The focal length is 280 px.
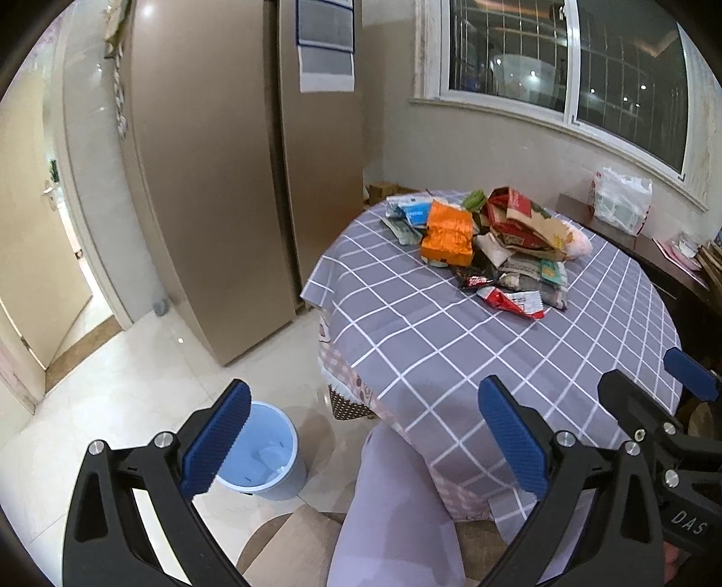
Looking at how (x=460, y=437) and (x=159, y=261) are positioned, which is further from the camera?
(x=159, y=261)

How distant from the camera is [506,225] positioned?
28.3 centimetres

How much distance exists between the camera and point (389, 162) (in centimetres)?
148.3

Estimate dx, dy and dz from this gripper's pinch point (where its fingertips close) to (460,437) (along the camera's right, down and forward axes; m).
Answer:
(0.067, 0.059, 0.037)

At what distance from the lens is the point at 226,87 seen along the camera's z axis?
1.768 feet

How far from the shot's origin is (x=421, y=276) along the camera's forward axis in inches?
11.60

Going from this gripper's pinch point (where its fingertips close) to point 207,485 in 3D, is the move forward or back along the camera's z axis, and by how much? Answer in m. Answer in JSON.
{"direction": "back", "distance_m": 0.066}

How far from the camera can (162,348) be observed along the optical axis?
3.531 feet

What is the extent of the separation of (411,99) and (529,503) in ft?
5.224

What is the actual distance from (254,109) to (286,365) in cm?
93.1

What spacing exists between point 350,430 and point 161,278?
119.9 centimetres

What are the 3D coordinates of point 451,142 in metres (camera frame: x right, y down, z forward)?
(0.443, -0.807, 1.192)

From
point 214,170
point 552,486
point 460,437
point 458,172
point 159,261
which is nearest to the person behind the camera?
point 552,486

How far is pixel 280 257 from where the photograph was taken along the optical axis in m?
1.019

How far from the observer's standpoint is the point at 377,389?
20.7 cm

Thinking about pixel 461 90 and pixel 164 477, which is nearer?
pixel 164 477

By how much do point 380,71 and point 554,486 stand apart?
1746 mm

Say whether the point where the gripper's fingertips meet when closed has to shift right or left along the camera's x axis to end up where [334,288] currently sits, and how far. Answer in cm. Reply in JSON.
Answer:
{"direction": "left", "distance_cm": 3.1}

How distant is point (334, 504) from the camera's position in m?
0.650

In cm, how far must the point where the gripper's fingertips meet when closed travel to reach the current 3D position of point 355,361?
9.3

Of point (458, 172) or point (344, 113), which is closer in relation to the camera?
point (344, 113)

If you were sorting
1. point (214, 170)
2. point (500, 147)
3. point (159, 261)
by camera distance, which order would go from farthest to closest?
1. point (500, 147)
2. point (159, 261)
3. point (214, 170)

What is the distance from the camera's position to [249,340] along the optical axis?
3.480 ft

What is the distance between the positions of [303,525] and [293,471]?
1.137 ft

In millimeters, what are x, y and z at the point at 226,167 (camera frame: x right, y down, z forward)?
(-407, -399, 683)

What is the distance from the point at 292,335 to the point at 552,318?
1.073 meters

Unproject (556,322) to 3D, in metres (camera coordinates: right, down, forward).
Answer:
(0.201, 0.022, 0.238)
